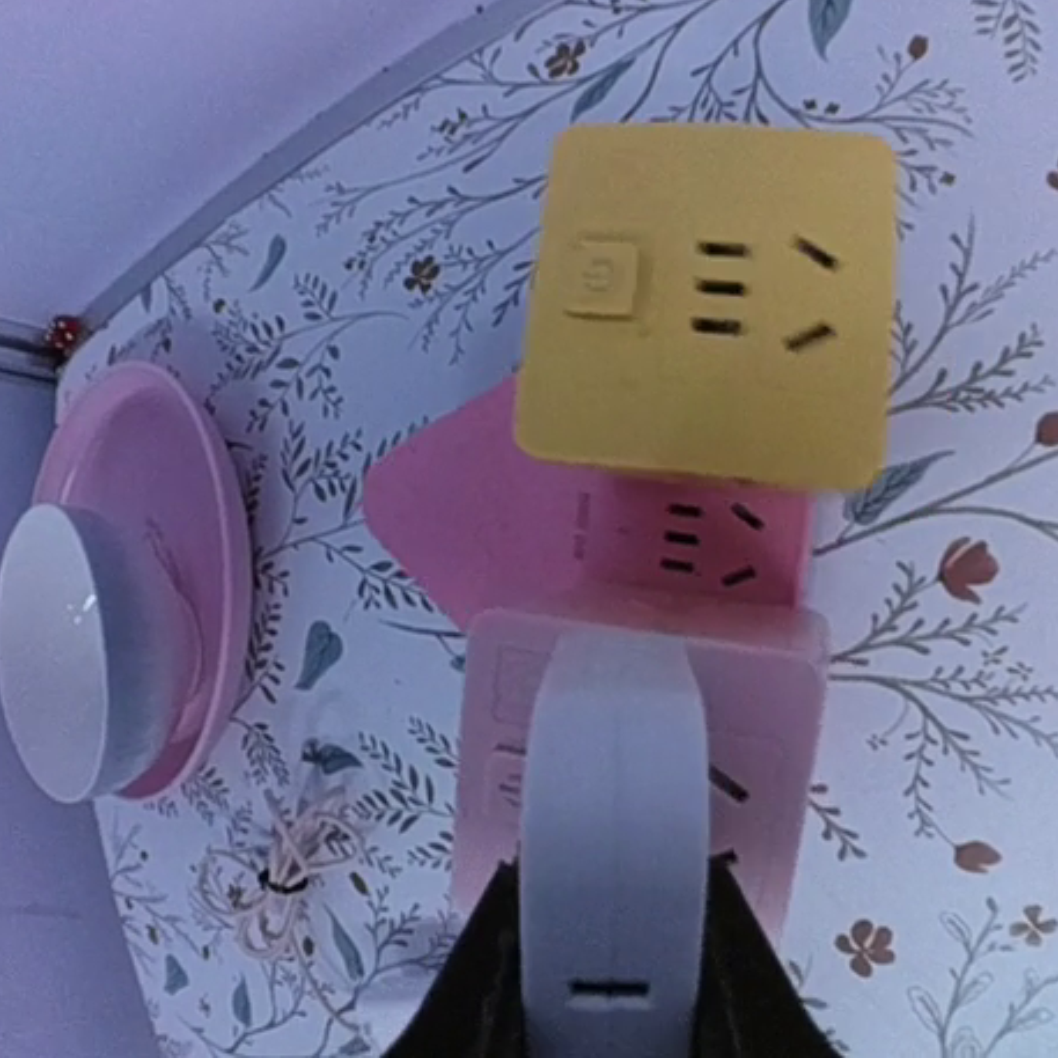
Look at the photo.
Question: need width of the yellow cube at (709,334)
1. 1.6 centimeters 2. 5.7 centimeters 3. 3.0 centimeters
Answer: 2.

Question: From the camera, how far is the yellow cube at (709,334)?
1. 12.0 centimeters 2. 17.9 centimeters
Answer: 1.

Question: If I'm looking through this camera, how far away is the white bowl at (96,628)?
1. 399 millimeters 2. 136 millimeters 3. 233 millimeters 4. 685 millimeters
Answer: 3.

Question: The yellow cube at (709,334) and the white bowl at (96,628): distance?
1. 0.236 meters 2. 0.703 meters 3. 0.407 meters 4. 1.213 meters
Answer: 1.

